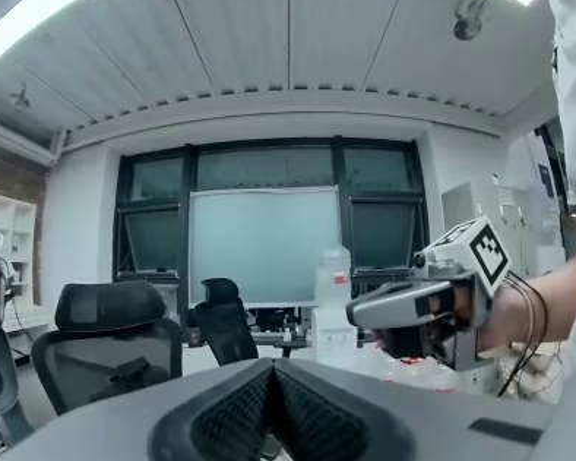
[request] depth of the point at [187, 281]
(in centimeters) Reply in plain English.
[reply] From the viewpoint of this photo, the point at [187, 281] is 217.3 centimeters away.
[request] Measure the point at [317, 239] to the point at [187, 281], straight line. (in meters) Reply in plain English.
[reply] Taking depth into account, the point at [317, 239] and the point at [187, 281] are 1.460 meters apart.
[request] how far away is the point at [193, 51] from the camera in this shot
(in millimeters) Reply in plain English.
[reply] The estimated depth of the point at [193, 51] from the camera is 1478 millimeters.
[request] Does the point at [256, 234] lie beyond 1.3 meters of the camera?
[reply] Yes
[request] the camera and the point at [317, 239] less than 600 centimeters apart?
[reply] Yes
